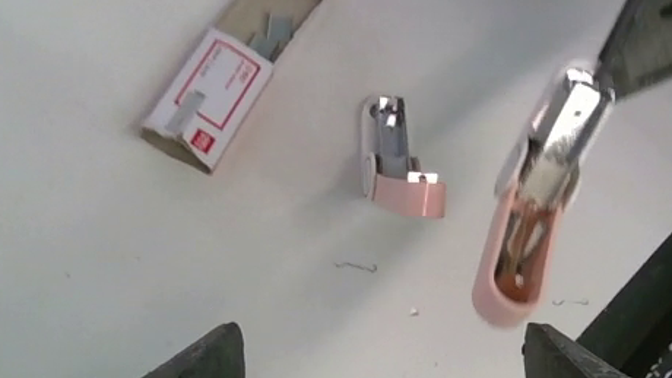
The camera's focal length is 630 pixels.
Operator: Figure out whether the pink stapler seen at column 536, row 186 lies left or right of the hand.
Robot: Right
Operator: What's the camera's distance to the pink stapler seen at column 536, row 186? I need it in mm.
Robot: 242 mm
